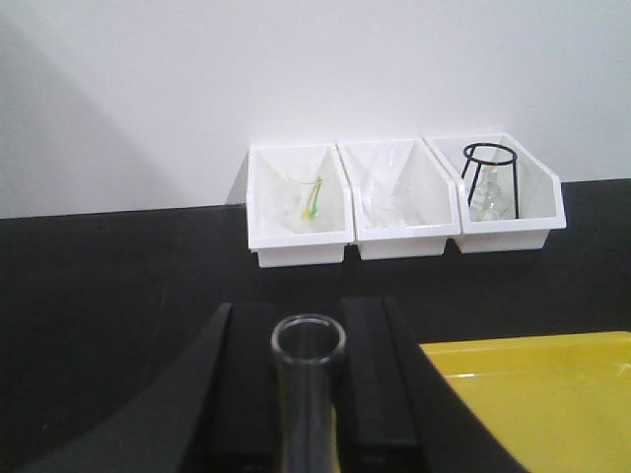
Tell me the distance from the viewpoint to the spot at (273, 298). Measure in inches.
27.0
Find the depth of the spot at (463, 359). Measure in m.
0.544
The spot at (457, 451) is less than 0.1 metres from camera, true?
Yes
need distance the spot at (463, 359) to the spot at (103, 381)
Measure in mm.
415
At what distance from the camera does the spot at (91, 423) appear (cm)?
52.1
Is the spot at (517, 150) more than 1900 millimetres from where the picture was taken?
No
